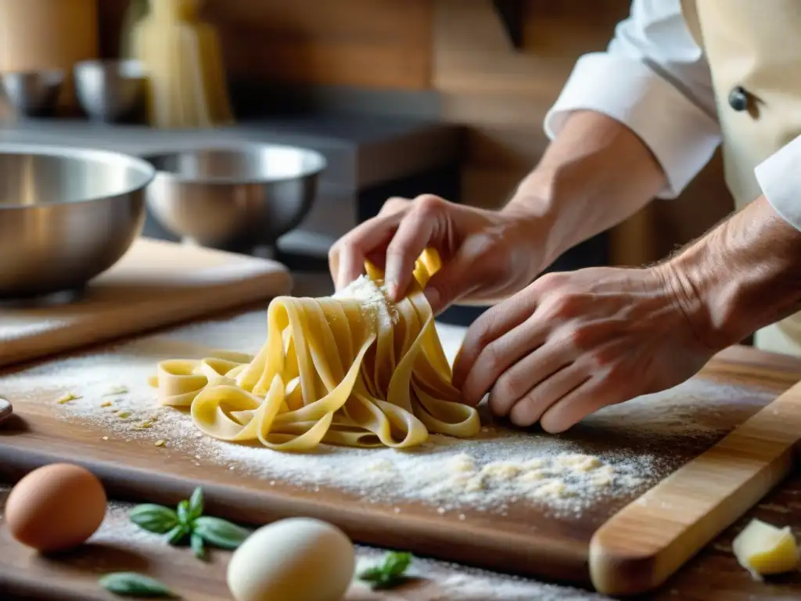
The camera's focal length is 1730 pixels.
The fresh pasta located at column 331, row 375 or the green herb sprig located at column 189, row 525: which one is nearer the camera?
green herb sprig
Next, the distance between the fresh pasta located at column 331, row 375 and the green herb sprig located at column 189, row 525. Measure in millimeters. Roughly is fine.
183
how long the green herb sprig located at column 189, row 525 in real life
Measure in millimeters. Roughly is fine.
62
